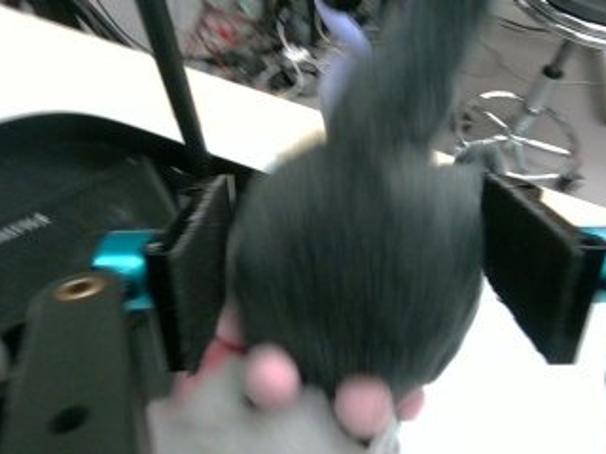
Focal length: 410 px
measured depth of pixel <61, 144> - 0.28 m
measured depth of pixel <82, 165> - 0.28 m
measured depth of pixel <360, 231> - 0.08 m
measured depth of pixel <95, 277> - 0.07 m
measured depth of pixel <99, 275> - 0.07 m
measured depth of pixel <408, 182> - 0.08 m
